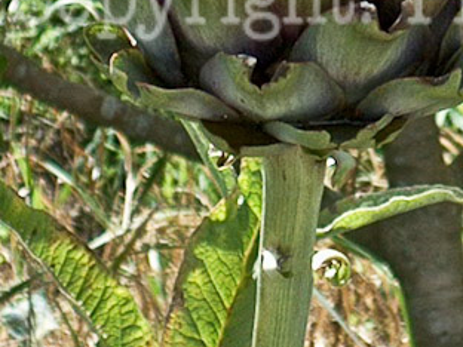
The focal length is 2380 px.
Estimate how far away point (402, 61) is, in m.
0.567
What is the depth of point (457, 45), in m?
0.577
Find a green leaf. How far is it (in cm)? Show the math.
Position in the image: (389, 205)
Opposite edges: (318, 230), (459, 189)
Apparent span = √((459 − 318)² + (230 − 189)²) = 147 px
Real span ≈ 3.7 cm
Distance from the camera = focal length × real span ÷ apparent span = 2380 × 3.7 ÷ 147 = 59.9 cm
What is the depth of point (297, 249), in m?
0.583
